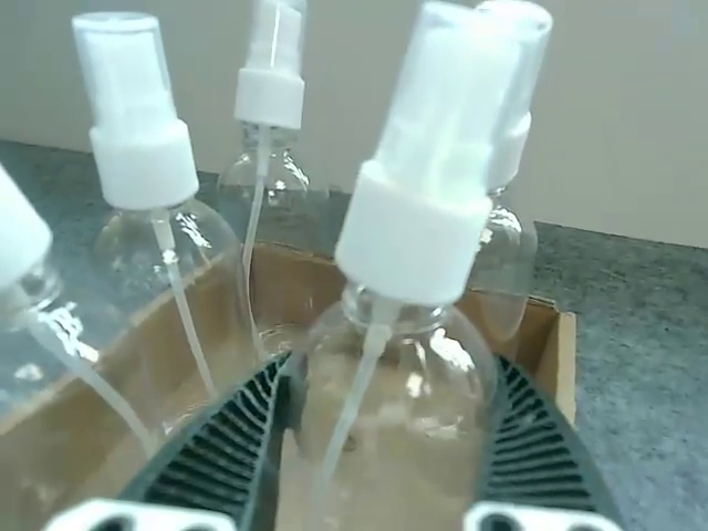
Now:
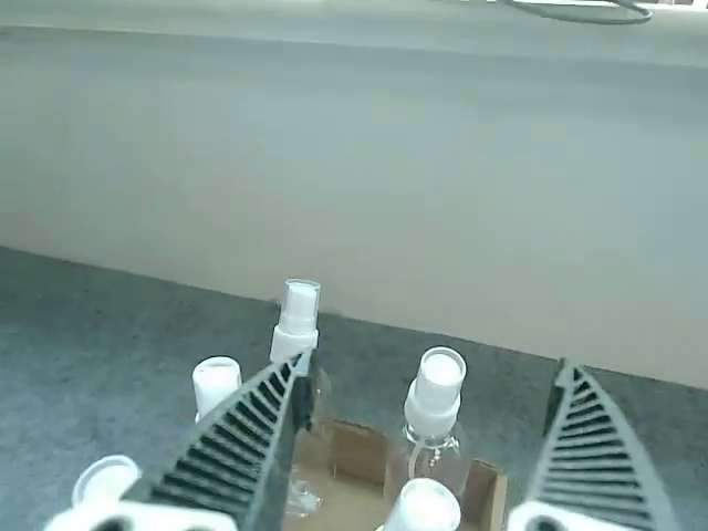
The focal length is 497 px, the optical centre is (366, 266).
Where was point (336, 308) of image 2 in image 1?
[337, 182]
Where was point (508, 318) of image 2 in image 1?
[549, 179]
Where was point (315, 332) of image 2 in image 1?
[300, 79]
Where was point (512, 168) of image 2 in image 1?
out of view
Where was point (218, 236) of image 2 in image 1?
[193, 95]
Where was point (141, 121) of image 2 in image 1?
out of view
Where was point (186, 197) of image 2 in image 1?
hidden
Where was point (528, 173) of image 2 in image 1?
out of view
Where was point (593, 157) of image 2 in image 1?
out of view
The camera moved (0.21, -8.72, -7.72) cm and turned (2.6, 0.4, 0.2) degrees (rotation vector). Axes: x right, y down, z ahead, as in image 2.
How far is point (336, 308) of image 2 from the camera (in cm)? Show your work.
Match in image 1: (337, 182)
Lens distortion: small
With the camera's turn undone = (337, 182) rotated by (-2.6, -0.4, -0.2) degrees = (333, 205)
Disparity in y = 205 − 308 = -103 px
Pixels from centre = 205 − 266 = -61 px
Depth = (focal length × move down − pixels from centre × move ahead) ÷ disparity = (497 × (-8.72) − (-61) × (-7.72)) ÷ (-103) = (-4333.84 − 470.92) ÷ (-103) = -4804.76 ÷ (-103) = 46.6 cm
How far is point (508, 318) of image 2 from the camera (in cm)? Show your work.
Match in image 1: (549, 179)
Lens distortion: small
With the camera's turn undone = (549, 179) rotated by (-2.6, -0.4, -0.2) degrees = (544, 202)
Disparity in y = 202 − 318 = -116 px
Pixels from centre = 202 − 266 = -64 px
Depth = (focal length × move down − pixels from centre × move ahead) ÷ disparity = (497 × (-8.72) − (-64) × (-7.72)) ÷ (-116) = (-4333.84 − 494.08) ÷ (-116) = -4827.92 ÷ (-116) = 41.6 cm
